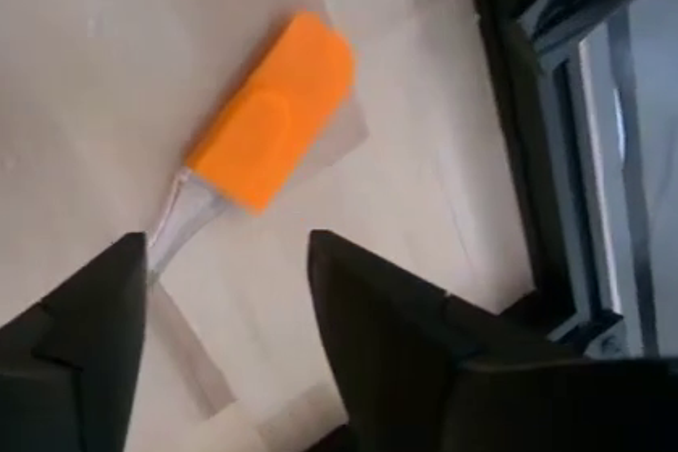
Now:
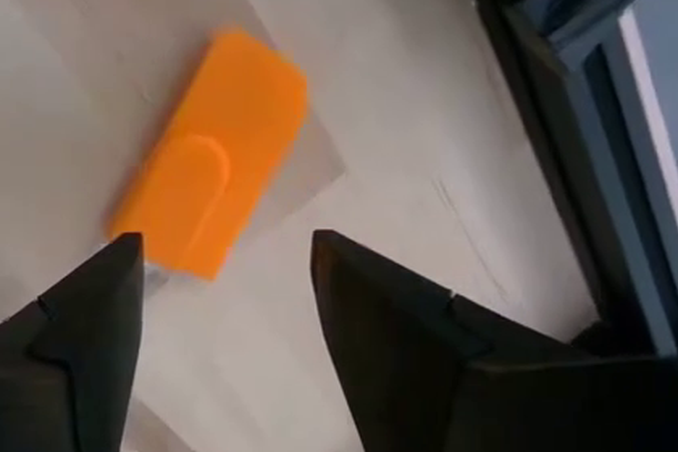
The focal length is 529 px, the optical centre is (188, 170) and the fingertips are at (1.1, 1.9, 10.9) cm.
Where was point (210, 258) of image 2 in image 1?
[261, 197]
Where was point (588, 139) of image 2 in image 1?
[548, 134]
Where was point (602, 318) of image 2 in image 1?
[537, 288]
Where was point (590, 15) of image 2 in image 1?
[563, 34]
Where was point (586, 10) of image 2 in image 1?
[562, 30]
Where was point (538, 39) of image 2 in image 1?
[526, 45]
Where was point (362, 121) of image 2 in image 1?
[385, 101]
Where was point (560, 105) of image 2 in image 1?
[531, 104]
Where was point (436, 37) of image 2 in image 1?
[445, 45]
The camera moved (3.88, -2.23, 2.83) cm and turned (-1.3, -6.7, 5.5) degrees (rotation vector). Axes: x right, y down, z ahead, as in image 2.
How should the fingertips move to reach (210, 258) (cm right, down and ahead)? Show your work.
Same point in image 1: (261, 197)
Lens distortion: small
Without the rotation = (261, 197) rotated by (1.3, 6.7, -5.5) degrees = (327, 175)
Disparity in x = 327 - 210 = 117 px
Pixels from centre = 327 - 188 = 139 px
Depth = (focal length · move right - pixels from centre · move ahead) / disparity = (529 · 3.88 - 139 · 2.83) / 117 = (2052.52 - 393.37) / 117 = 1659.15 / 117 = 14.2 cm
Right of the camera = (x - centre x) · depth / focal length = (210 - 188) · 14.2 / 529 = 0.6 cm
Down from the camera = (y - centre y) · depth / focal length = (258 - 170) · 14.2 / 529 = 2.4 cm
From the fingertips = (right, down, depth) - fingertips = (0.6, 2.4, 14.2) - (1.1, 1.9, 10.9) = (-0.5, 0.5, 3.3) cm
If I closed now, would that point be between the fingertips? no
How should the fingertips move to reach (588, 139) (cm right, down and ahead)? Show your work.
Same point in image 1: (548, 134)
Lens distortion: small
Without the rotation = (548, 134) rotated by (1.3, 6.7, -5.5) degrees = (641, 77)
Disparity in y = 77 - 139 = -62 px
Pixels from centre = 77 - 170 = -93 px
Depth = (focal length · move down - pixels from centre · move ahead) / disparity = (529 · (-2.23) - (-93) · 2.83) / (-62) = (-1179.67 - (-263.19)) / (-62) = -916.48 / (-62) = 14.8 cm
Right of the camera ≈ 11.4 cm
Down from the camera ≈ -0.9 cm
From the fingertips = (right, down, depth) - fingertips = (11.4, -0.9, 14.8) - (1.1, 1.9, 10.9) = (10.3, -2.8, 3.9) cm
If I closed now, would that point be between the fingertips? no
